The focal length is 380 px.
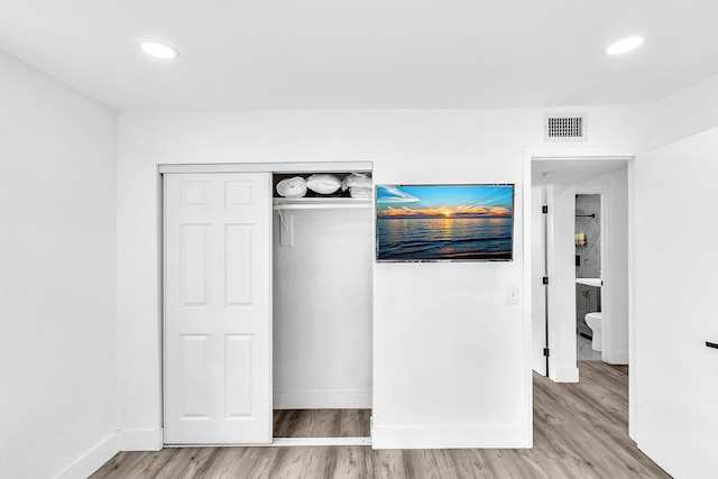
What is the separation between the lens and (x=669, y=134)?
2588 millimetres

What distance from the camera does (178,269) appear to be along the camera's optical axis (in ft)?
9.21

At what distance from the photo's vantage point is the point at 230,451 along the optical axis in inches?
107

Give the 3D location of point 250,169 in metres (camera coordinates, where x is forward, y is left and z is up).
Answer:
(2.79, 0.79, 0.51)

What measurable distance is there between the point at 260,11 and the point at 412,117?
1.41m

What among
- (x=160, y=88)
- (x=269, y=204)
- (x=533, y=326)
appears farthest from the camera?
(x=533, y=326)

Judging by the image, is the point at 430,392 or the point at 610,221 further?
the point at 610,221

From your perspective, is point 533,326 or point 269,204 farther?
point 533,326

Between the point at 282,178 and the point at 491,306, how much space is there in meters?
2.12

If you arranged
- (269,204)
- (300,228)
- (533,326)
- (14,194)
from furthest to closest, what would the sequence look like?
(533,326)
(300,228)
(269,204)
(14,194)

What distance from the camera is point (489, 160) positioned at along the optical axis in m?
2.73

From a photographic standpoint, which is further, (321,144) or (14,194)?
(321,144)

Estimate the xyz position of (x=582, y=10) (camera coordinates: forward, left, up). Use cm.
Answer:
(158, -93, 95)

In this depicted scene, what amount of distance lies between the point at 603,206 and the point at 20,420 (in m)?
5.66

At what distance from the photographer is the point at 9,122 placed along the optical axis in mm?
1935

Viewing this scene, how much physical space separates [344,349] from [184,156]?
209 cm

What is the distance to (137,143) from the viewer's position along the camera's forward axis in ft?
9.07

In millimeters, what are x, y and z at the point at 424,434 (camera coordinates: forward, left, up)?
(2715, -468, -1391)

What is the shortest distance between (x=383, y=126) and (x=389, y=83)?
458 mm

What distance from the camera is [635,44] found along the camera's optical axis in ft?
6.08

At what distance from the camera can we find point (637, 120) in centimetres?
271

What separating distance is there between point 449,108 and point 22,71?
2.52 m

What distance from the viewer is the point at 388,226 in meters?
2.66
